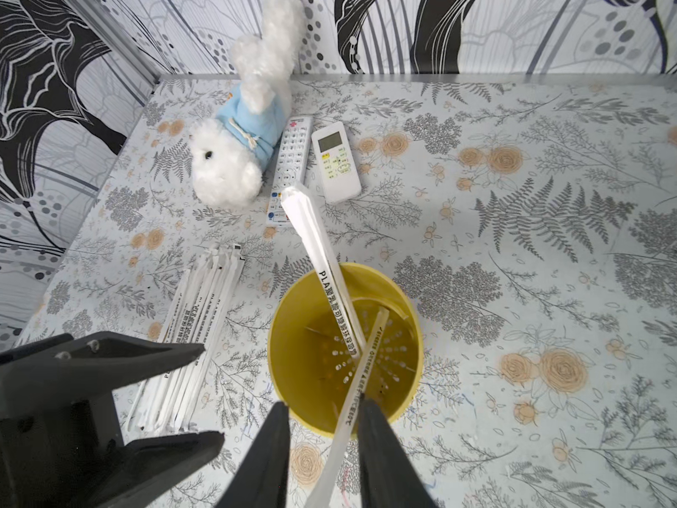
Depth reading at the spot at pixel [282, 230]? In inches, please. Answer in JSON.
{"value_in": 17.1}
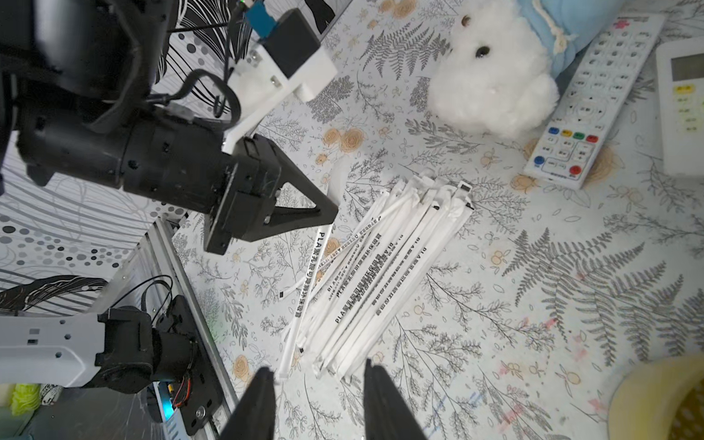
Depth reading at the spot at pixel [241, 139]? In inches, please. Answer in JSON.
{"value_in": 8.1}
